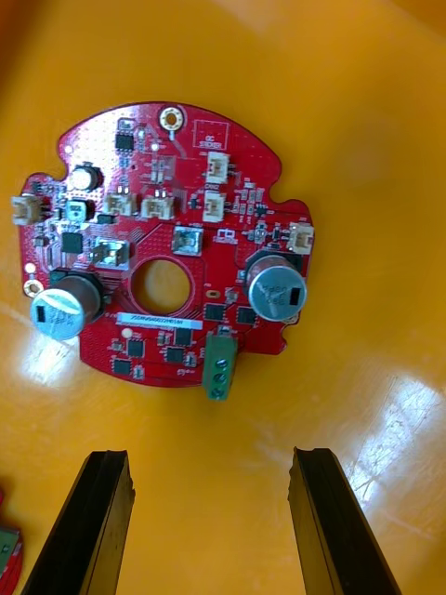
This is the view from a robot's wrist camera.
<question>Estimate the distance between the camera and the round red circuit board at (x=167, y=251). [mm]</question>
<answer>about 114 millimetres</answer>
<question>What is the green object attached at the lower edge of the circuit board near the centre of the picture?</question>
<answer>A screw terminal connector</answer>
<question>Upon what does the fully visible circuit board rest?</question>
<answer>A glossy orange surface</answer>
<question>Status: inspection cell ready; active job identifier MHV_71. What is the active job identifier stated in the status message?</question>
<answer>The active job identifier is MHV_71.</answer>
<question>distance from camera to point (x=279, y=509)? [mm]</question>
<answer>about 140 millimetres</answer>
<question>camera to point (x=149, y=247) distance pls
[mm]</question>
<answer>about 114 millimetres</answer>
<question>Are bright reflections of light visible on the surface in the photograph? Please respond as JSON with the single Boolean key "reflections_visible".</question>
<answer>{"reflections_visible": true}</answer>
